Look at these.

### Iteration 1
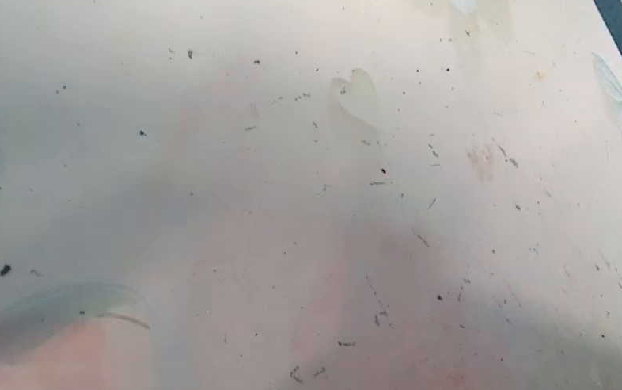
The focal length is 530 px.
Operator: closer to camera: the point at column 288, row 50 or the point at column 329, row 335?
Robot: the point at column 329, row 335
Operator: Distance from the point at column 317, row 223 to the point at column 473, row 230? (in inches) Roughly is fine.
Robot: 5 inches
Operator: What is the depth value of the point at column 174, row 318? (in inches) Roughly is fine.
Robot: 8 inches

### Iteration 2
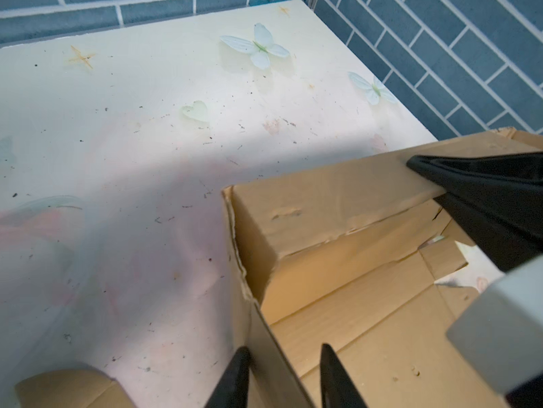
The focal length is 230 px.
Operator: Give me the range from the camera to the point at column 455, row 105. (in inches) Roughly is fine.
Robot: 19 inches
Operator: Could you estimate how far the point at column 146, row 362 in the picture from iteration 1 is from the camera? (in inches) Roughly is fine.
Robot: 7 inches
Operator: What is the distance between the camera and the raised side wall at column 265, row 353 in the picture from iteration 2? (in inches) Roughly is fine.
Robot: 3 inches

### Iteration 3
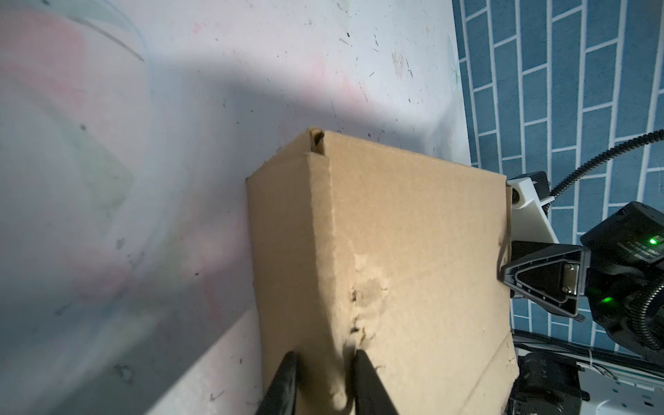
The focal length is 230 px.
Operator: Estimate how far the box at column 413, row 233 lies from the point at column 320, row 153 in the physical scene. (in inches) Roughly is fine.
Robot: 3 inches

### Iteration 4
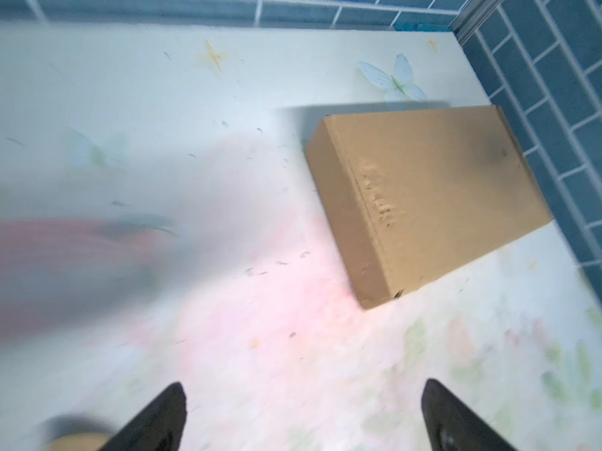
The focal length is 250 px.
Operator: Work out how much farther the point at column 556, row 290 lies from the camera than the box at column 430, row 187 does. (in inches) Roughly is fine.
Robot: 5 inches
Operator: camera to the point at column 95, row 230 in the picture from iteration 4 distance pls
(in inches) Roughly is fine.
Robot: 7 inches
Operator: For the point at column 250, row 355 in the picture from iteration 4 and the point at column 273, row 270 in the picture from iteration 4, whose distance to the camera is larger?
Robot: the point at column 273, row 270 in the picture from iteration 4
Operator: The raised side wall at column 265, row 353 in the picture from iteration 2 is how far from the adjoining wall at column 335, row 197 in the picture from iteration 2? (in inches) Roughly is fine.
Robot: 3 inches
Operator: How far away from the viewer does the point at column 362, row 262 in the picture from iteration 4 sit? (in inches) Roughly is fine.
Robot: 9 inches
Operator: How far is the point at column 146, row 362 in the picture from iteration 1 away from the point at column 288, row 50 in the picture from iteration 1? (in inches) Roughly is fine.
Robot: 6 inches
